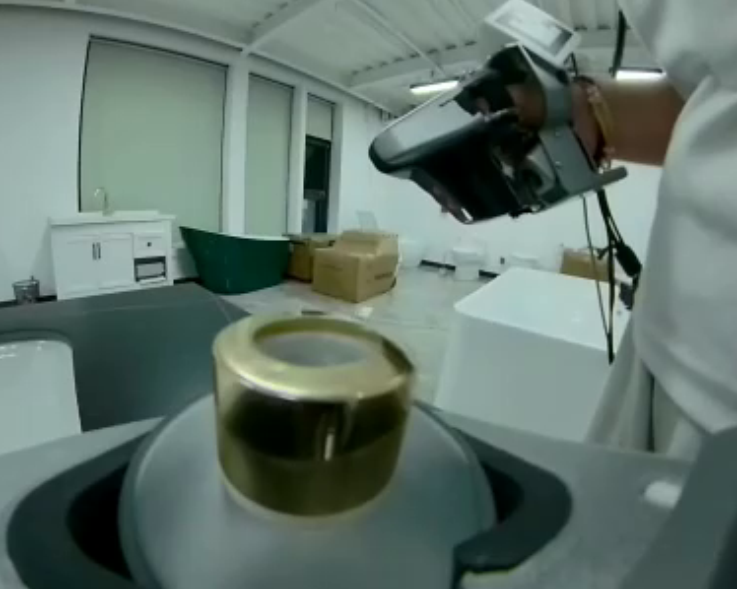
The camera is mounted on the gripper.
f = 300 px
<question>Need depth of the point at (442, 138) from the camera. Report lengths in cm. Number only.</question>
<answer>18.7</answer>
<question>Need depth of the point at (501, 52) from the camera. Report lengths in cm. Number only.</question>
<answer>16.6</answer>
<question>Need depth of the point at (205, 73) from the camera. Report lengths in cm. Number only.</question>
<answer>247.1</answer>
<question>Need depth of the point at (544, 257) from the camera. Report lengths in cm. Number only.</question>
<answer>434.5</answer>
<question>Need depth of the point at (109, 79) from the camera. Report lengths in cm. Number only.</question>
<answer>169.2</answer>
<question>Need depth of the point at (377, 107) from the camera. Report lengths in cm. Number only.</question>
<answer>481.1</answer>
